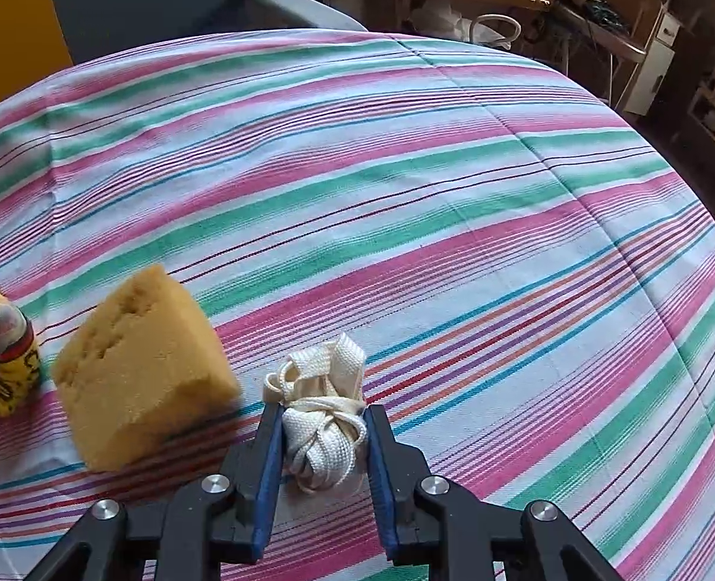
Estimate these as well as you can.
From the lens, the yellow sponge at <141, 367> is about 4.1 inches away.
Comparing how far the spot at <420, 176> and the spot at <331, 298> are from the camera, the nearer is the spot at <331, 298>.
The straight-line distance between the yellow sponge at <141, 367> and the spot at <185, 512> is 2.4 inches.
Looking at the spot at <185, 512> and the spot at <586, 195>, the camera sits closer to the spot at <185, 512>.
